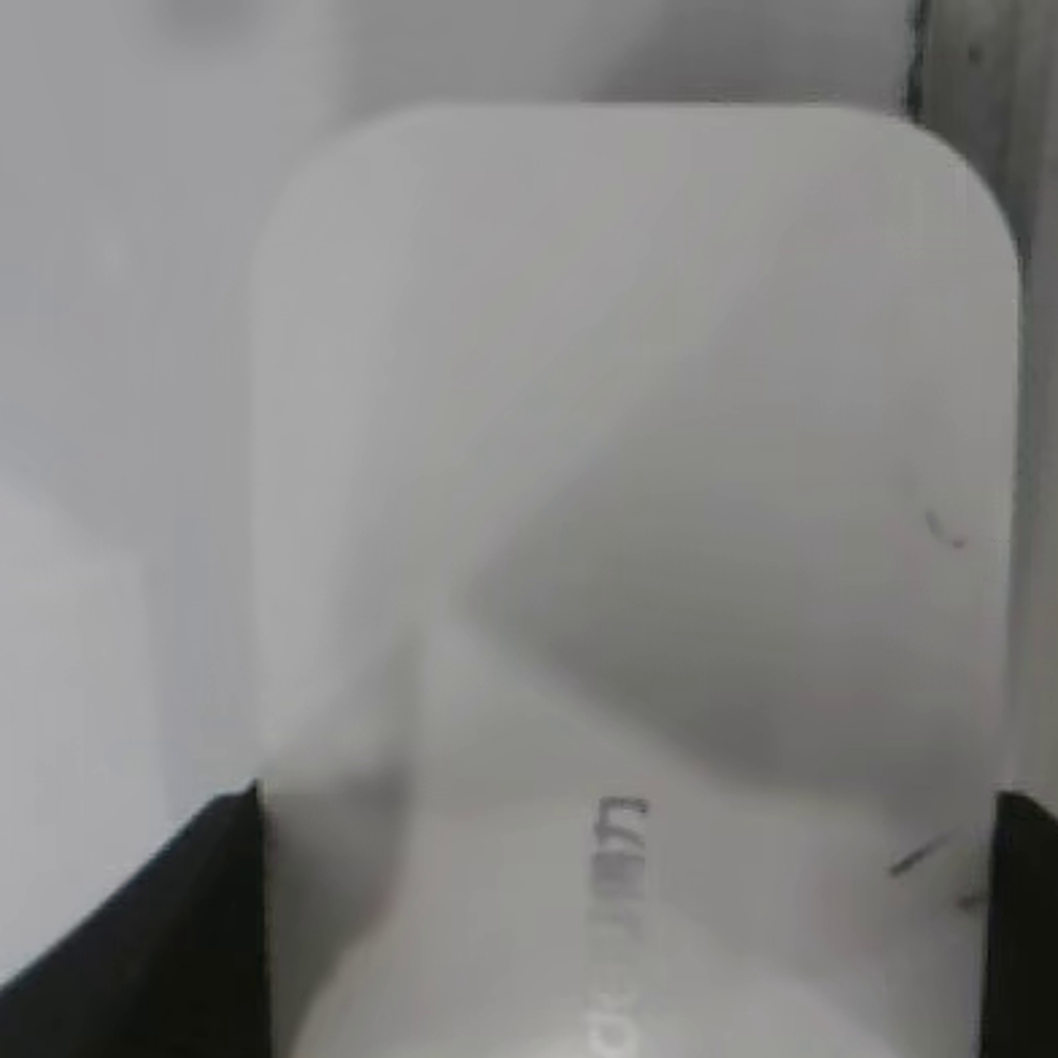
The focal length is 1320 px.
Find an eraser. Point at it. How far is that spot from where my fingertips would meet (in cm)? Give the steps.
Where the fingertips would meet: pixel (616, 875), depth: about 12.1 cm
Eraser: pixel (630, 676), depth: about 10.7 cm
Ahead = object depth - fingertip depth = 10.7 - 12.1 = -1.4 cm
Right of the fingertips: about 0.1 cm
Down from the fingertips: about -1.9 cm
Straight-line distance = sqrt(ahead^2 + right^2 + down^2) = sqrt((-1.4)^2 + 0.1^2 + (-1.9)^2) = 2.4 cm
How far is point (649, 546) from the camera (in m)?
0.105
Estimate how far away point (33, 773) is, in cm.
16.3
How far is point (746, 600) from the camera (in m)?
0.105
